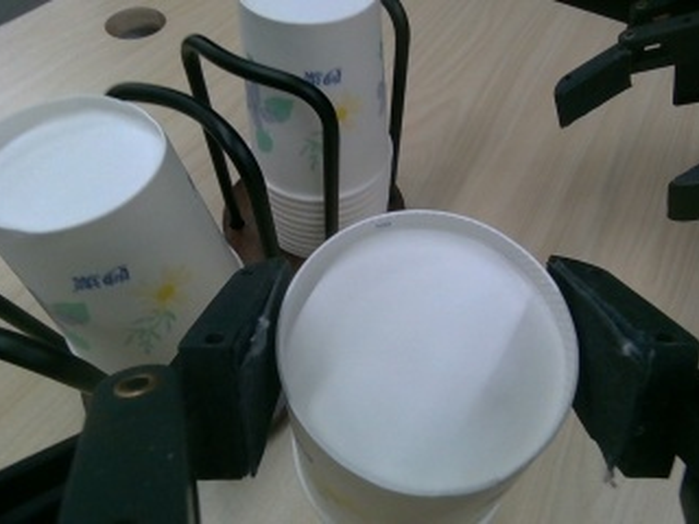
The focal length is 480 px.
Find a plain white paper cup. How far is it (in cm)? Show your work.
Pixel: (427, 339)
Endpoints: (280, 369), (575, 364)
Size in pixels = √((575 − 280)² + (369 − 364)²) = 295 px
Actual size ≈ 4.6 cm
Depth = focal length × actual size ÷ size in pixels = 480 × 4.6 ÷ 295 = 7.5 cm
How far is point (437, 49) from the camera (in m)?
0.40
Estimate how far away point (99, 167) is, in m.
0.13
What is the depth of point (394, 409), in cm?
7.0
